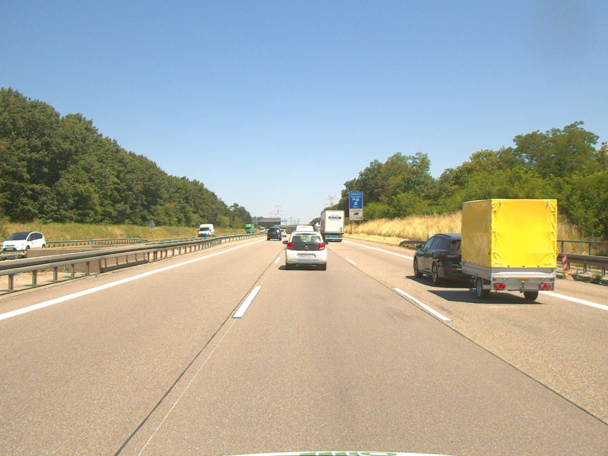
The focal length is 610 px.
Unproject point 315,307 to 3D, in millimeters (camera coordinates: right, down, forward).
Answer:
(238, 1524, 12368)

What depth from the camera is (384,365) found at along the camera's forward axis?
7024 mm

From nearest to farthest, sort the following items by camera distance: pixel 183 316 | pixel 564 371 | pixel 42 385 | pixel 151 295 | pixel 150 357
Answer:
pixel 42 385 → pixel 564 371 → pixel 150 357 → pixel 183 316 → pixel 151 295

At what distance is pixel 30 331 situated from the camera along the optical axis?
29.9ft

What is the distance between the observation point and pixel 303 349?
7.97 meters

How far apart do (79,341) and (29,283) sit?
970 cm

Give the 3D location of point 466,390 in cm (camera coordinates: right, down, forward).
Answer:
(159, 152, 600)

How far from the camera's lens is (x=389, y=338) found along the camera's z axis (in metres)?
8.87

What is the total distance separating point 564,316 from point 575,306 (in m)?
1.69

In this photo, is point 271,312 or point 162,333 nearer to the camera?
point 162,333

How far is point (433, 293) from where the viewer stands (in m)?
15.3

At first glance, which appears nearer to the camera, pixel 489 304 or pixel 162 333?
pixel 162 333

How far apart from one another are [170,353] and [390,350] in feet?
9.17

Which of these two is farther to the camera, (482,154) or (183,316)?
(482,154)

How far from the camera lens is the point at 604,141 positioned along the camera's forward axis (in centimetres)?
5812

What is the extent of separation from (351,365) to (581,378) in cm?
247

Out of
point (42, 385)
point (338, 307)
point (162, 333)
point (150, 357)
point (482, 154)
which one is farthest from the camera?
point (482, 154)

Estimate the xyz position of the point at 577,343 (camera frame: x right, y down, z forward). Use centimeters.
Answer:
(389, 156, 867)

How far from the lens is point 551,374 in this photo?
21.9 feet

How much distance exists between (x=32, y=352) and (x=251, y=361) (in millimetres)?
2716

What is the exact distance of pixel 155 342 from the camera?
8364 mm

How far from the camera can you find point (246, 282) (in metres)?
18.1

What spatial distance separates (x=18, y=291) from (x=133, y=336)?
766 cm
